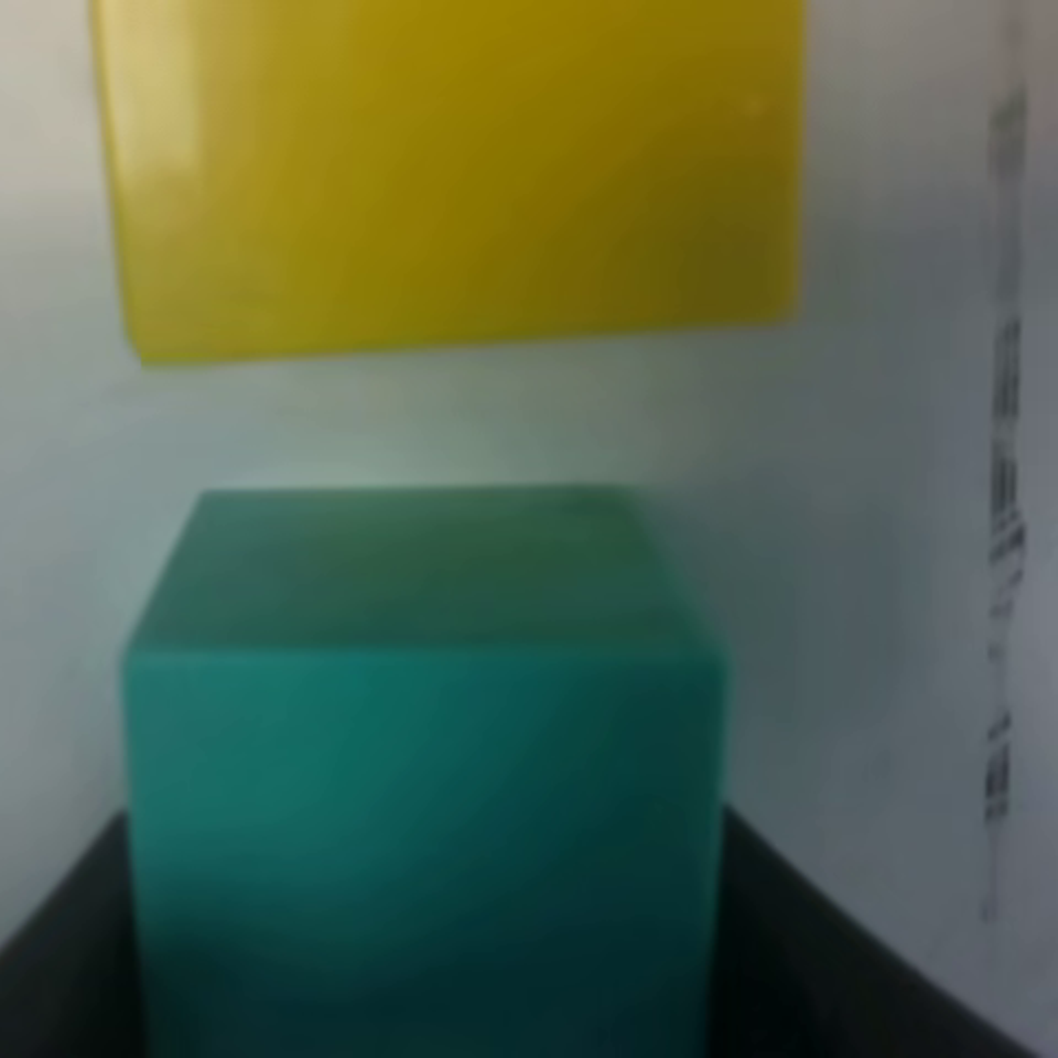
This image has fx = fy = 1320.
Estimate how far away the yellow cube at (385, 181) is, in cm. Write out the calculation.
True size ≈ 5.9 cm
Opposite edges: (109, 181), (799, 181)
Apparent size = 799 - 109 = 690 px
Depth = focal length × true size / apparent size = 1320 × 5.9 / 690 = 11.3 cm
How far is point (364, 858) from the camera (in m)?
0.099
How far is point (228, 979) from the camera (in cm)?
10.2
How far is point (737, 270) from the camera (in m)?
0.117
